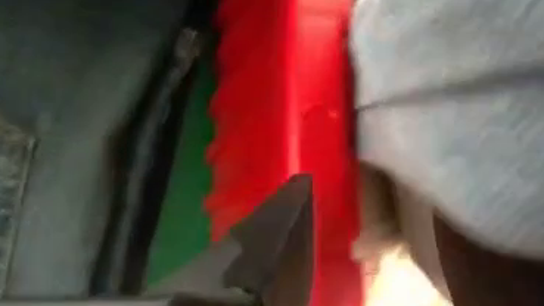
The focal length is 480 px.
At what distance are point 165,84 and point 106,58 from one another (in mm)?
35

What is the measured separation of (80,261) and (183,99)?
105mm

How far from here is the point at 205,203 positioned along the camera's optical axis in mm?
295

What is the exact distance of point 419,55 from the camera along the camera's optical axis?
0.304ft

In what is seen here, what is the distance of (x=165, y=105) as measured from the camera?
10.94 inches

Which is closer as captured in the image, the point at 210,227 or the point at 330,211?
the point at 330,211

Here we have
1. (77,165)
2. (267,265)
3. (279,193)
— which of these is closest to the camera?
(267,265)

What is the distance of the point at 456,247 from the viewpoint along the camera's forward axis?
0.09 metres

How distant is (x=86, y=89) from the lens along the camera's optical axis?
10.51 inches

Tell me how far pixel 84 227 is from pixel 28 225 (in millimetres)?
25

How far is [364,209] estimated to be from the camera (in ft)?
0.40

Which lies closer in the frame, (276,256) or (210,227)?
(276,256)

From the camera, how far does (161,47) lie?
0.28 metres

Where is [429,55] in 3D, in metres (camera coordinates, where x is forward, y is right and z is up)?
(0.089, 0.031, 0.019)

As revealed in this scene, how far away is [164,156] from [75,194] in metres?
0.05

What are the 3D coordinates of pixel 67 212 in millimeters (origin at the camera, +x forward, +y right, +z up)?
(246, -98, -28)

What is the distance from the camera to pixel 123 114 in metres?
0.26

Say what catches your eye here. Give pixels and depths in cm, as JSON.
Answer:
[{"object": "red basket wall", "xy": [294, 28], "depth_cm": 12.9}]
